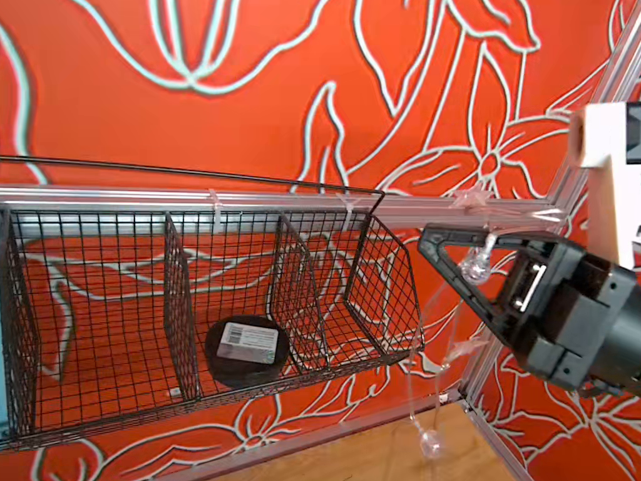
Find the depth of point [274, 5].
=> It's about 15.1 inches away.
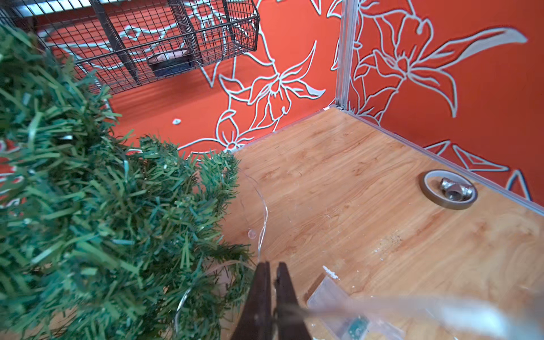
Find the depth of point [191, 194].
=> It's about 5.5 inches away.
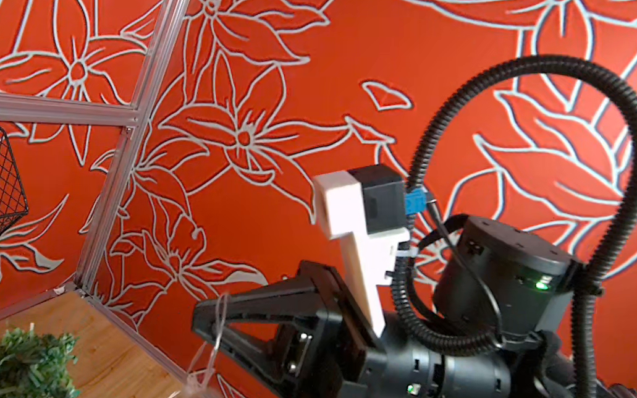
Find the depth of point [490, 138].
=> It's about 28.0 inches away.
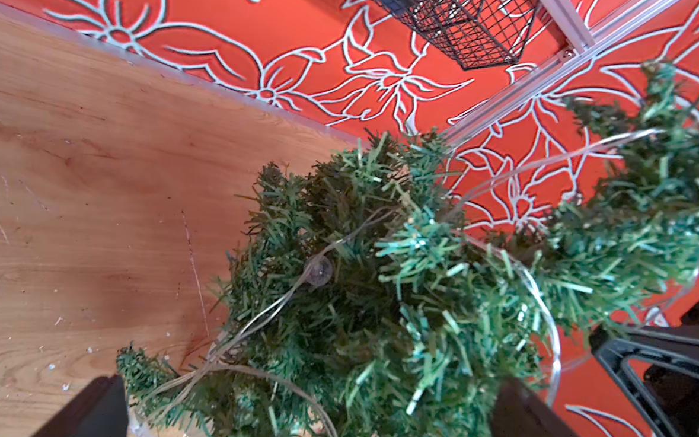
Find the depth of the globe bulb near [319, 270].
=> It's about 8.1 inches away.
